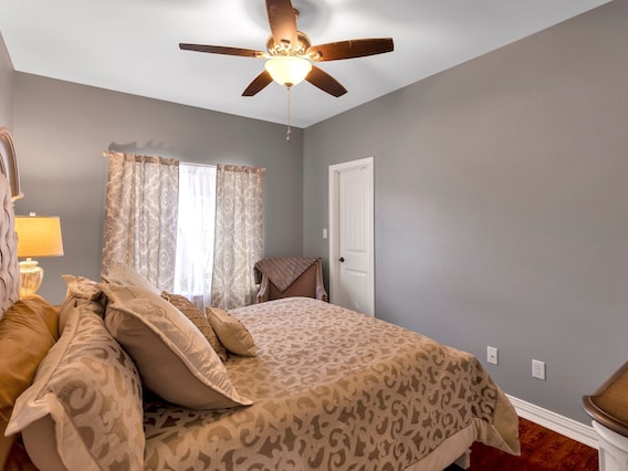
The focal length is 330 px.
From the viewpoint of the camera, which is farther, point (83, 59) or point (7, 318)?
point (83, 59)

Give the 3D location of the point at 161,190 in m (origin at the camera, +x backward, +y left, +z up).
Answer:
(-3.38, 1.58, 0.47)

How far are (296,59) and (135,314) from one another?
157 cm

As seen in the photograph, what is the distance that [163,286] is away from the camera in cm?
336

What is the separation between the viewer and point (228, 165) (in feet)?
12.6

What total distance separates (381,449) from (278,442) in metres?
0.50

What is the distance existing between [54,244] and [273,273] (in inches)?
84.3

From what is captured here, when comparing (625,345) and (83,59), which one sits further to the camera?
(83,59)

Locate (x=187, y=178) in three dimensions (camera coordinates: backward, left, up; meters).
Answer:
(-3.65, 1.42, 0.64)

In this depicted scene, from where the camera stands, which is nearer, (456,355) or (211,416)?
(211,416)

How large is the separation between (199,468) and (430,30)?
2760mm

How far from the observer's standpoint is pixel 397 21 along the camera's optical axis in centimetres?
220

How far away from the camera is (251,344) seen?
1.63 m

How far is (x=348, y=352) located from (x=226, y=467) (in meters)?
0.82

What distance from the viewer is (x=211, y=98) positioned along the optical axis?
3.47m

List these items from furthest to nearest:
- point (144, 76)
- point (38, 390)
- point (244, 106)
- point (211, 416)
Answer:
point (244, 106)
point (144, 76)
point (211, 416)
point (38, 390)

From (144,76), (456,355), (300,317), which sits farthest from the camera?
(144,76)

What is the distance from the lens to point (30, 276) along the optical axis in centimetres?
215

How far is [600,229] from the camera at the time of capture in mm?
2100

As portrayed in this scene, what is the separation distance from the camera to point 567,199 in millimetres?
2233

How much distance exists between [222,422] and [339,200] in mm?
3229

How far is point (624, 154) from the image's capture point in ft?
6.61

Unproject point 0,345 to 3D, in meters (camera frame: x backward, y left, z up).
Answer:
(-0.92, 0.91, -0.32)
